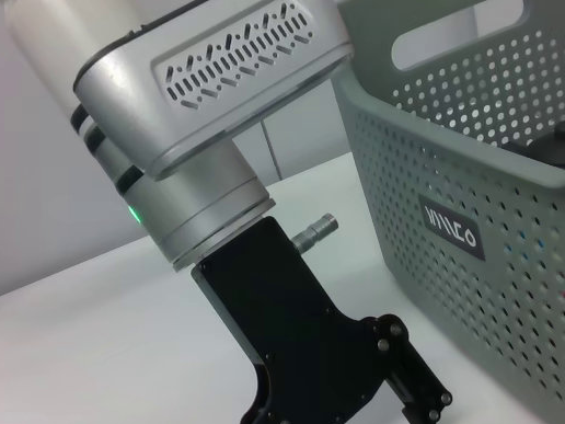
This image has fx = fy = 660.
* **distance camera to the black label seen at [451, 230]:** 33.4 centimetres.
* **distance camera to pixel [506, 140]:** 53.2 centimetres.
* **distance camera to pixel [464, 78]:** 50.5 centimetres.
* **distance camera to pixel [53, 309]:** 61.9 centimetres.
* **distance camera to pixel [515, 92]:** 51.9 centimetres.
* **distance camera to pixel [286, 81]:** 25.7 centimetres.
